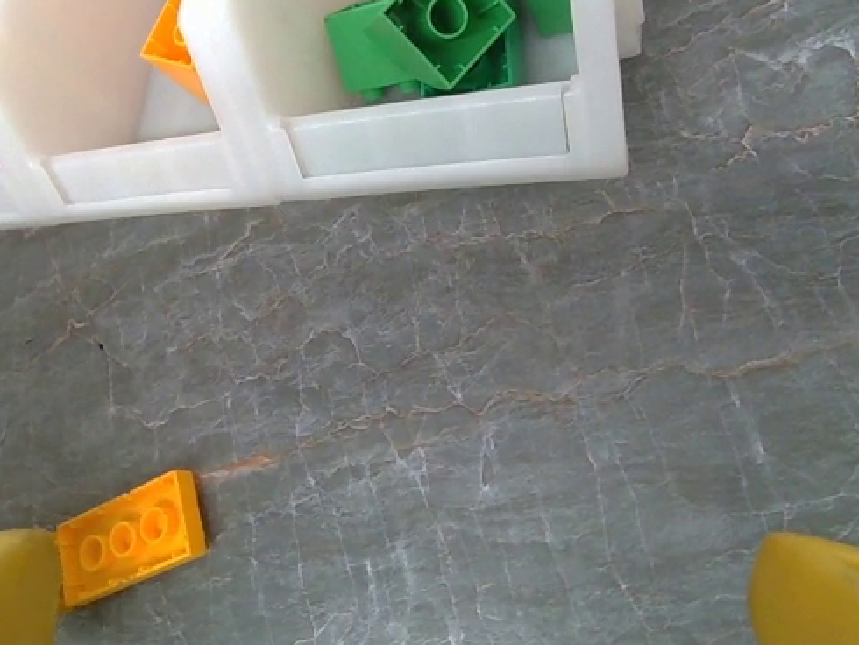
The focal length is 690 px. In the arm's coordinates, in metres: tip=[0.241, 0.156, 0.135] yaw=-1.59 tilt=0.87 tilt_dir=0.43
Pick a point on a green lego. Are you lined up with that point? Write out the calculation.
Green lego: pixel (446, 16)
Where the gripper would land if it went straight down: (599, 541)
Gap right in the picture ≈ -0.025 m
Gap up in the picture ≈ 0.156 m
Picture right, in the arm's axes = (cos(yaw), sin(yaw)) = (cos(-1.59), sin(-1.59)) = (-0.019, -1.000)
Picture up, in the arm's axes = (-sin(yaw), cos(yaw)) = (1.000, -0.019)
Move = gap right × picture right + gap up × picture up = -0.025 × (-0.019, -1.000) + 0.156 × (1.000, -0.019) = (0.156, 0.022) m
Target = tip + move = (0.241, 0.156) + (0.156, 0.022) = (0.397, 0.178) m
Length of the move = √(0.156² + 0.022²) = 0.158 m
Lined up (within 0.02 m)? 0.158 ≥ 0.02, so no
